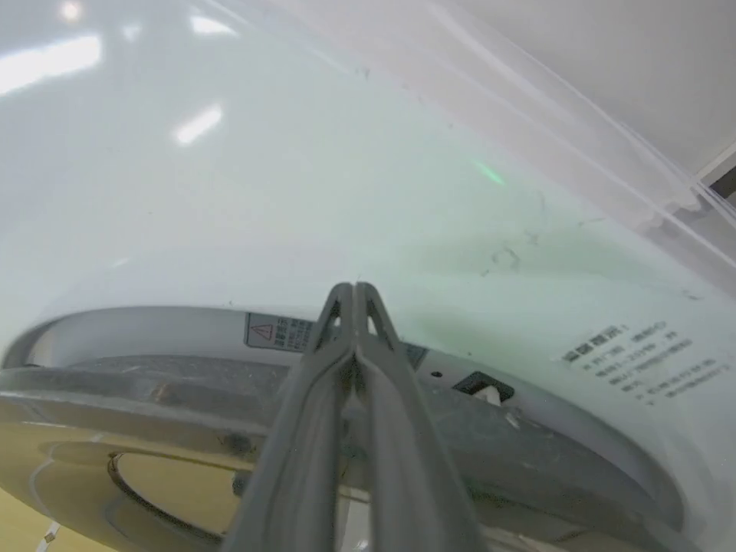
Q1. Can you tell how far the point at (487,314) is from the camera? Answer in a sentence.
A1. The picture puts the point at (487,314) at a depth of 118 millimeters.

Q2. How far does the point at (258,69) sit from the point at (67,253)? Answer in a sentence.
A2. The distance separating the point at (67,253) and the point at (258,69) is roughly 101 millimeters.

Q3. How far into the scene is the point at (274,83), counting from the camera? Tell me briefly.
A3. The point at (274,83) is at a depth of 80 millimeters.

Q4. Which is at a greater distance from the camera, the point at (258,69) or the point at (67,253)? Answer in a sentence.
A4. From the camera's viewpoint, the farther of the point at (258,69) and the point at (67,253) is the point at (67,253).

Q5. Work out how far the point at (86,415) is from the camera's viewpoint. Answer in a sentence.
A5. Relative to the camera, the point at (86,415) sits at a depth of 117 millimeters.

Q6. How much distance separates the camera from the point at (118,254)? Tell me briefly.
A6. The depth at the point at (118,254) is 121 millimeters.

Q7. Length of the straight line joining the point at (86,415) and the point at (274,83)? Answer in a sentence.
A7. From the point at (86,415) to the point at (274,83) it is 119 millimeters.

